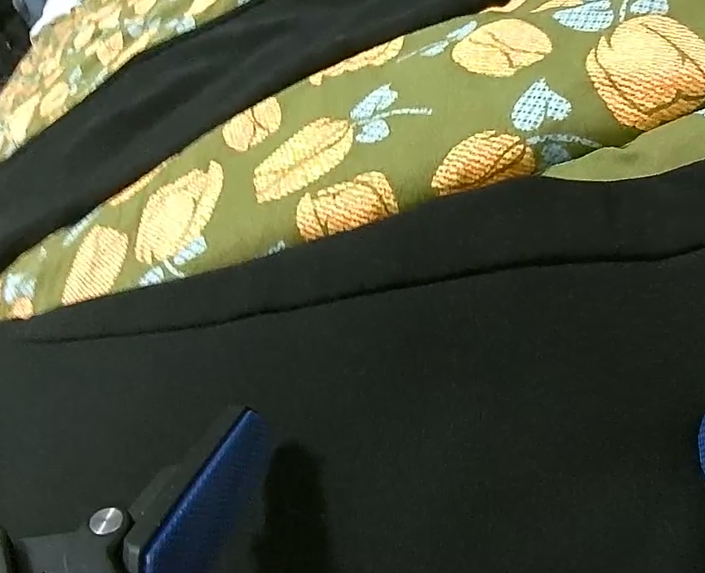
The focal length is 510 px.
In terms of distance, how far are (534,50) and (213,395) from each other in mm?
152

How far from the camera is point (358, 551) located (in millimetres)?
100

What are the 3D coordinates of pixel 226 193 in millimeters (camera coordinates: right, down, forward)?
(-50, -35, 192)

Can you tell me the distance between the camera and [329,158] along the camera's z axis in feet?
0.56

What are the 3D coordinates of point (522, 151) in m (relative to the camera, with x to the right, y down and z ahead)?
(0.049, -0.040, 0.140)

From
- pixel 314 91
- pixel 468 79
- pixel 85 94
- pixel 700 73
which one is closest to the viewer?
pixel 700 73

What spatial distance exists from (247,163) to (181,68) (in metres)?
0.18

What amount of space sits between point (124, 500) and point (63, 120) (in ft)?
1.20

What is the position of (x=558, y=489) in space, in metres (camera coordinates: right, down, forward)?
(0.039, 0.041, 0.090)

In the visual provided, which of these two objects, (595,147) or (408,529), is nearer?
(408,529)

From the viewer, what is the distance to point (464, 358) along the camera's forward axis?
0.374 ft

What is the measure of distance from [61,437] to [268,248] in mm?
104

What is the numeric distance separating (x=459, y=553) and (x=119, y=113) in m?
0.32

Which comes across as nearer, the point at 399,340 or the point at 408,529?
the point at 408,529

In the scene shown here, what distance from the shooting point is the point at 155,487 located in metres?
0.09

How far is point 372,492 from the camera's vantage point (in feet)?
0.35

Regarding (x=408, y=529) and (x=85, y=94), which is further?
(x=85, y=94)

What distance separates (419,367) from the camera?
11.8 cm

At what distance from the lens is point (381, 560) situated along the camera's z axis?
9.7 cm

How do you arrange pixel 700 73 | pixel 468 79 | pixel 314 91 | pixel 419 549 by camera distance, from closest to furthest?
pixel 419 549, pixel 700 73, pixel 468 79, pixel 314 91

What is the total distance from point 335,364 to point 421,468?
0.04 meters

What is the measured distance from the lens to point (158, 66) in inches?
13.32

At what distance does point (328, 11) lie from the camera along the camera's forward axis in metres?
0.29
